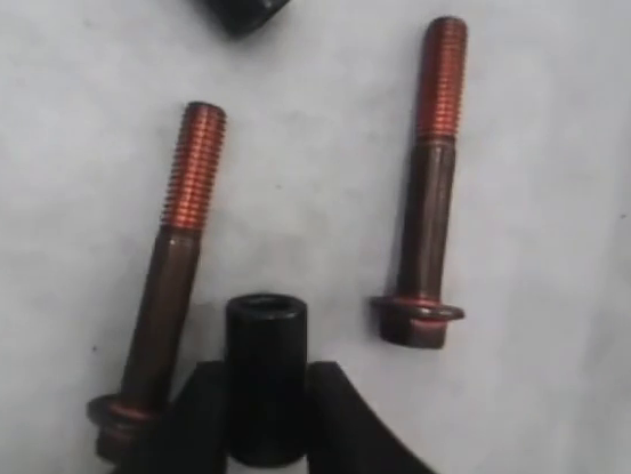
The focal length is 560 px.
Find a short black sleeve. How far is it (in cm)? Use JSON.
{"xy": [267, 343], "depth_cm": 10.4}
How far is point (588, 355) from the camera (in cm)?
15.3
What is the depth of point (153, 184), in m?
0.122
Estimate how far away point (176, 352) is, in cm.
11.7
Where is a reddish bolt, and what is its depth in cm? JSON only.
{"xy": [162, 287], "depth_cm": 11.4}
